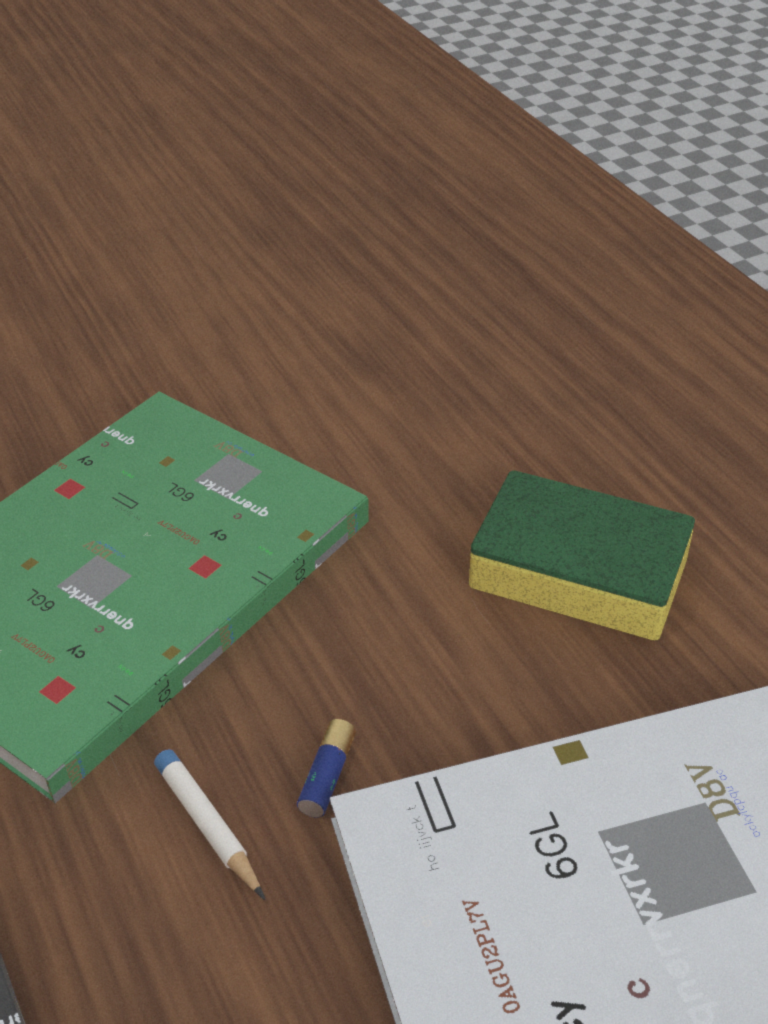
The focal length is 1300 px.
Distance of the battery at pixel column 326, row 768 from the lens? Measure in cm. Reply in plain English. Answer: 62.6 centimetres from the camera.
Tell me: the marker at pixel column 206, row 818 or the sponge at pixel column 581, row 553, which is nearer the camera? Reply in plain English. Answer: The marker sits closer.
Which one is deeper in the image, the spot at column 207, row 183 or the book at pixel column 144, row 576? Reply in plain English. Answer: The spot at column 207, row 183 is farther.
